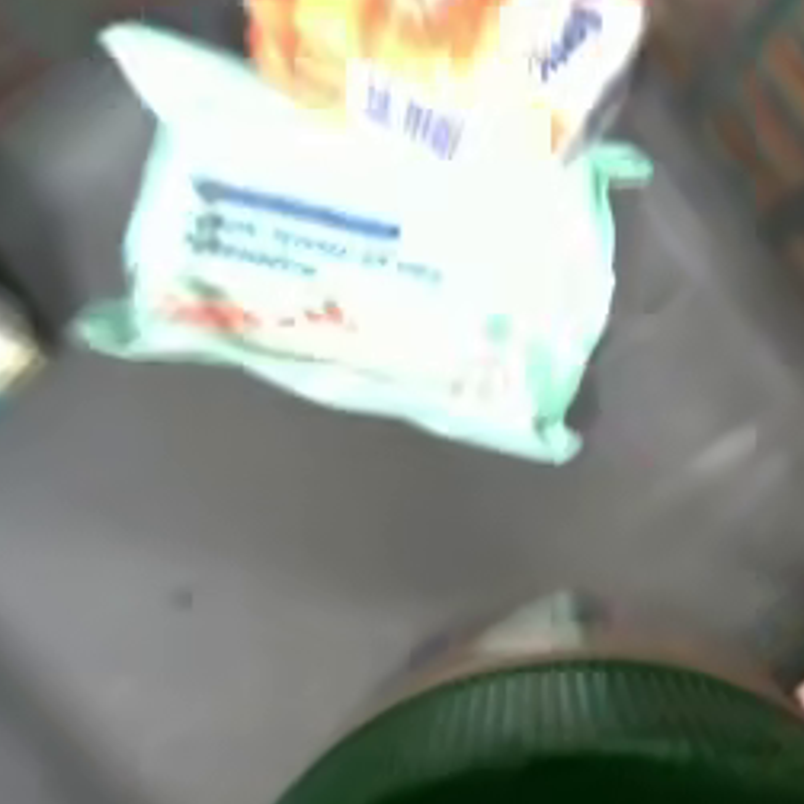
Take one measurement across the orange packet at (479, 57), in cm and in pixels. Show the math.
Physical span ~ 8.4 cm
Edge pixels: (254, 57), (632, 57)
Span in pixels = 632 - 254 = 378 px
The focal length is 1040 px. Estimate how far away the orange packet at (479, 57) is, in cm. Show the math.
Distance from the camera = focal length * physical span / span in pixels = 1040 * 8.4 / 378 = 23.1 cm
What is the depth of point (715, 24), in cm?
21.4
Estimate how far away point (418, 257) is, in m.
0.24
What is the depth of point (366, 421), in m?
0.27
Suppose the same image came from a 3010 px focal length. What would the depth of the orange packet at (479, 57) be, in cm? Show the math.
Distance from the camera = focal length * physical span / span in pixels = 3010 * 8.4 / 378 = 66.9 cm
